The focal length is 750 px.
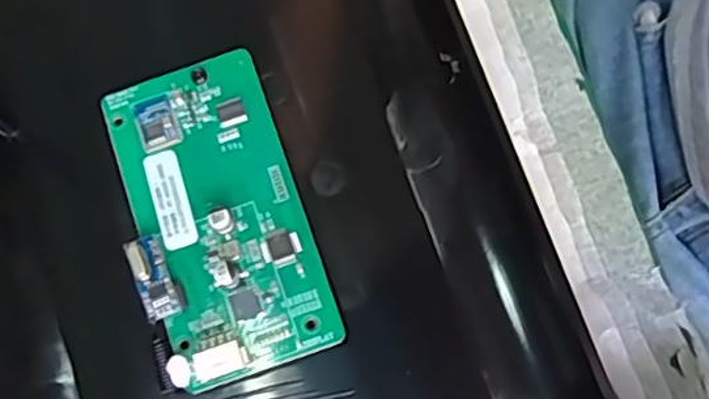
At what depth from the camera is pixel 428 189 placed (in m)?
0.226

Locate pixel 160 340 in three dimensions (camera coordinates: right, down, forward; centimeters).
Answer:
(-5.4, 4.0, 20.7)

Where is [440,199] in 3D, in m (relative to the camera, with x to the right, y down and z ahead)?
(0.025, 0.001, 0.224)

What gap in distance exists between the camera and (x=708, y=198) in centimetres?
38.0

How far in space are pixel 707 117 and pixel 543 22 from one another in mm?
176

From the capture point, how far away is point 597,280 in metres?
0.223

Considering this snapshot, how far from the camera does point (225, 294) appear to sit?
0.687 feet

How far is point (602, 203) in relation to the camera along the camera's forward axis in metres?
0.231

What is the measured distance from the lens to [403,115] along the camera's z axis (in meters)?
0.232

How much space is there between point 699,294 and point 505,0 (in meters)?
0.240

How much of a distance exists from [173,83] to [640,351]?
157 mm

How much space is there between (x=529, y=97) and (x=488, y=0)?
0.115 feet

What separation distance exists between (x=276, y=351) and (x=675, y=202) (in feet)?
0.906

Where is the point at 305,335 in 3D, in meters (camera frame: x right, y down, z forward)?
(-0.014, 0.038, 0.206)

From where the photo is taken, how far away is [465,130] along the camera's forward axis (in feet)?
0.728

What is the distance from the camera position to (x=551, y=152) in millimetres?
235

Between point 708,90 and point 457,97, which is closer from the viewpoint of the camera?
point 457,97

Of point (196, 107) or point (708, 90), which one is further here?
point (708, 90)

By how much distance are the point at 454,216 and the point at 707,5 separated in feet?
0.810

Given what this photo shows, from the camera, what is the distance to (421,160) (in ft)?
0.746
